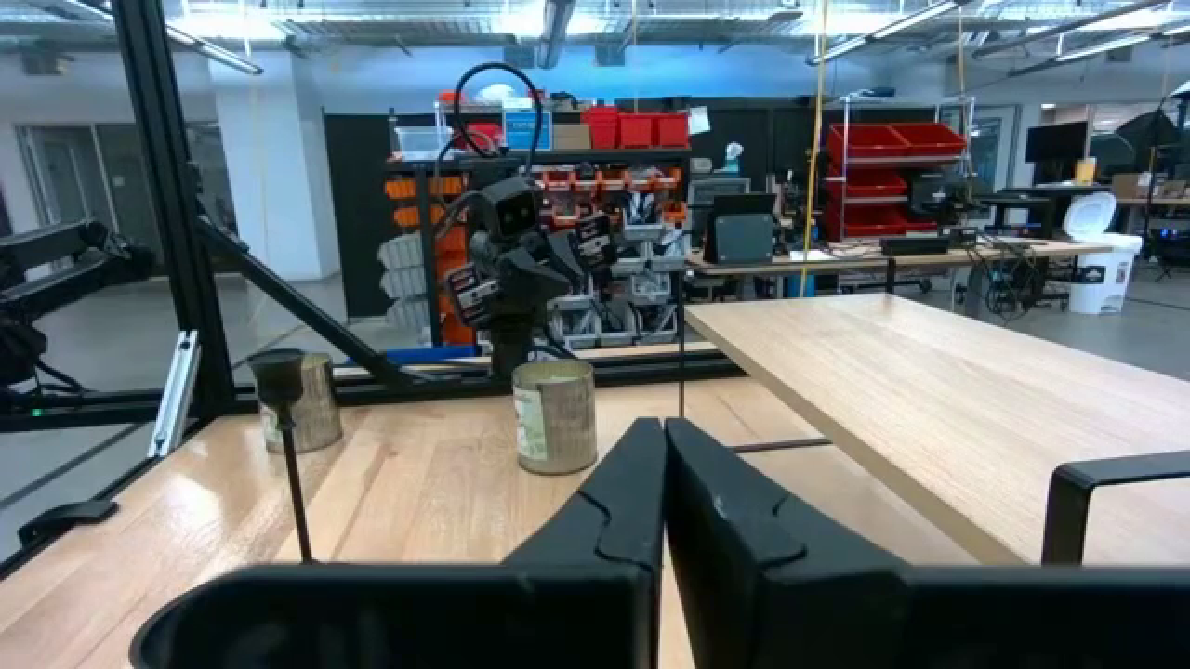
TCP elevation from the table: 8.6 inches
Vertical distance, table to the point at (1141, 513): 6.0 inches
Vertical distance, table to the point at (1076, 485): 7.2 inches
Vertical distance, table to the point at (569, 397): 2.9 inches
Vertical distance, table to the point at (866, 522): 0.0 inches
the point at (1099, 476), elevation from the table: 7.3 inches
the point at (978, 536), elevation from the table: 5.9 inches
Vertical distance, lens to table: 10.5 inches
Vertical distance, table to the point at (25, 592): 0.0 inches
